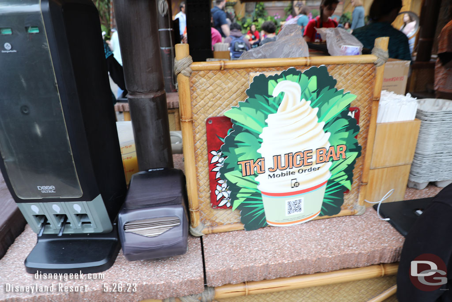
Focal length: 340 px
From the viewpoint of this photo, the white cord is 1.2 meters away.
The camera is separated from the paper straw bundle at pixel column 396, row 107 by 1.2 meters.
